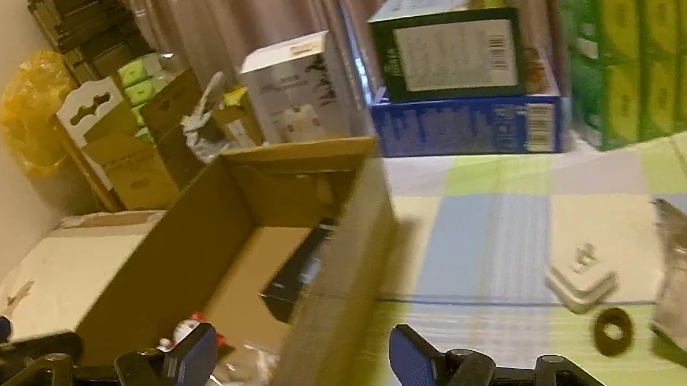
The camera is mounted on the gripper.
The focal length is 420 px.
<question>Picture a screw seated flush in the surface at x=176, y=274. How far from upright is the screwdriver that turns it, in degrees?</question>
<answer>89°</answer>
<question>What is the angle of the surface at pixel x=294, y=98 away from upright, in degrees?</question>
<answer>0°</answer>
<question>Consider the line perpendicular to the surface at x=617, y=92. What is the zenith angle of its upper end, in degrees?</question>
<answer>87°</answer>
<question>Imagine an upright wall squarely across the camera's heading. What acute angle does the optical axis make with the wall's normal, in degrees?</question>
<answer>34°</answer>
